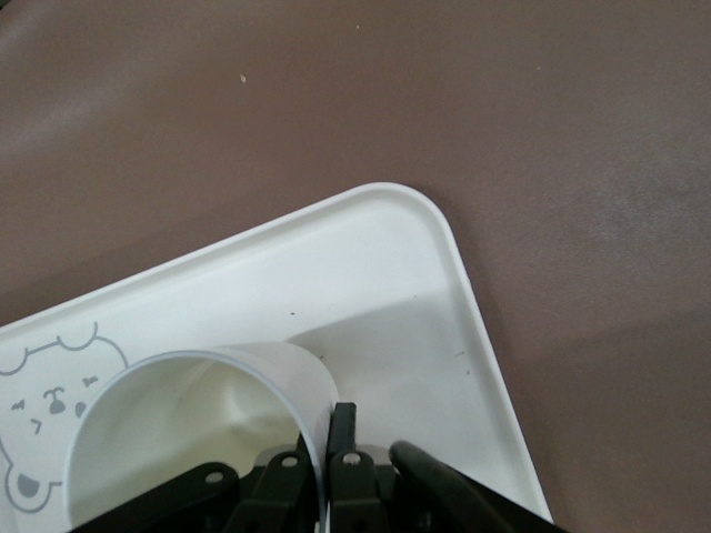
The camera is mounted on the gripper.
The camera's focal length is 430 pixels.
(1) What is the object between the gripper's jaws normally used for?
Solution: Holding drinks
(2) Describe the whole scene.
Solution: A black gripper has its jaws on either side of the wall of a white cup, which is over a white tray. The tray has a grey line drawing of a cartoon animal on it. Around the tray is a plain brown surface with a few tiny specks.
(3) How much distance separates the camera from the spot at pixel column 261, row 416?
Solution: 198 millimeters
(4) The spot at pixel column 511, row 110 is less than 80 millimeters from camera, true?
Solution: no
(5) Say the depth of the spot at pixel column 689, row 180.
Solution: 178 millimeters
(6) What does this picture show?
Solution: It shows a black gripper at the rim of a white cup, with a white tray decorated with a cartoon animal on a brown surface.
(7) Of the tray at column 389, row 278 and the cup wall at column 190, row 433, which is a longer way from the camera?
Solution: the tray
